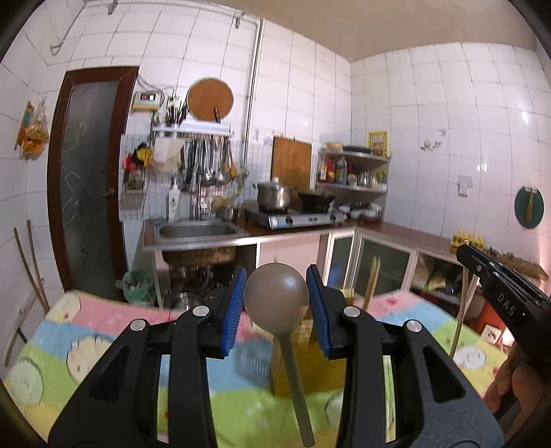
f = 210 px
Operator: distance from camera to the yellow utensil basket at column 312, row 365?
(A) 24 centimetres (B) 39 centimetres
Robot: (A)
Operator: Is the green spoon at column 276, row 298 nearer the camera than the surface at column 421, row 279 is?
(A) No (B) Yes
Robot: (B)
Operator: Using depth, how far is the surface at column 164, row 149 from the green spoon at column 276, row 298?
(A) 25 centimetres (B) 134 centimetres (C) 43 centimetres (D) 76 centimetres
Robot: (B)
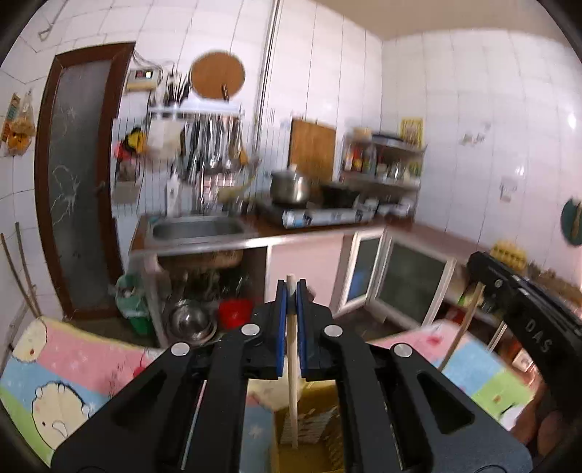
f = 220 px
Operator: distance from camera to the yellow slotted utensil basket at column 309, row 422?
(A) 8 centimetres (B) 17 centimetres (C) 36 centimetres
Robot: (B)
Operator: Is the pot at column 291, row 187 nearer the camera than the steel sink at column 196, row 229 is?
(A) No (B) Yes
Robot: (A)
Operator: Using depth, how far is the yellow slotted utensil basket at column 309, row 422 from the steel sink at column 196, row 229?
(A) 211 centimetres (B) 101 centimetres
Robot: (B)
